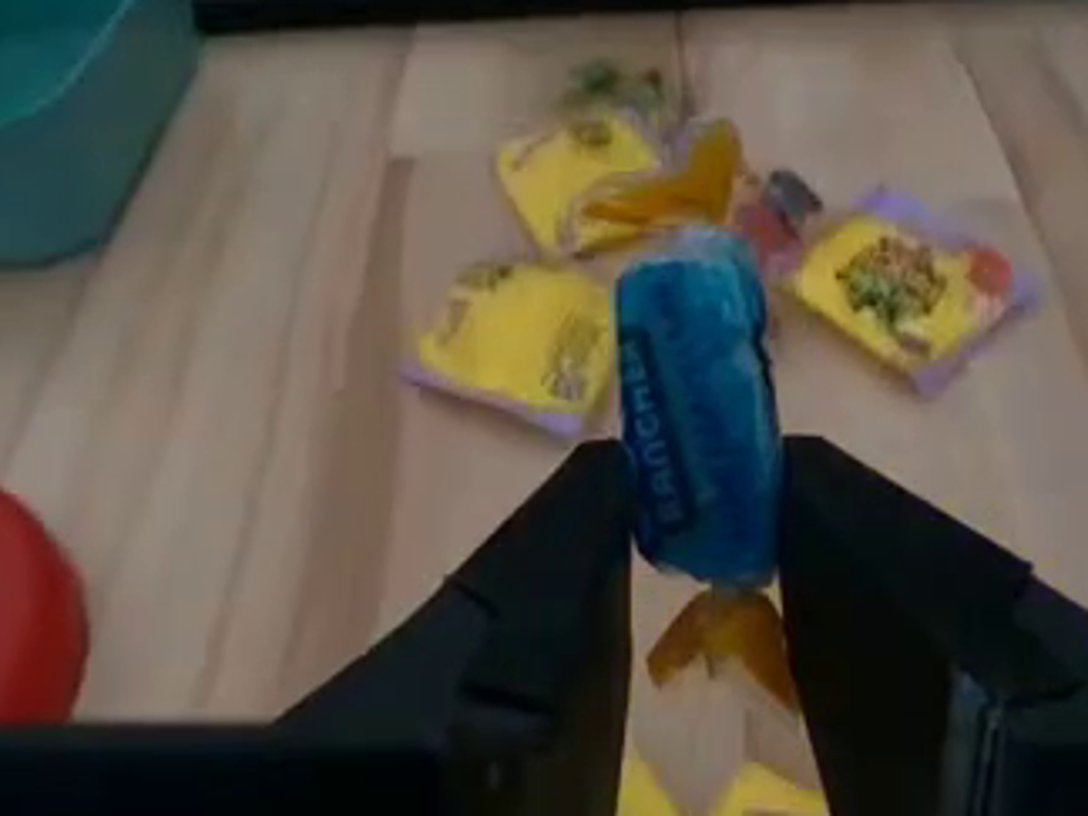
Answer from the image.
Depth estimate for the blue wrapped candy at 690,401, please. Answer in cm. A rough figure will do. 10
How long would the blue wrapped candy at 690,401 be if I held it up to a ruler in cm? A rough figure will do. 3
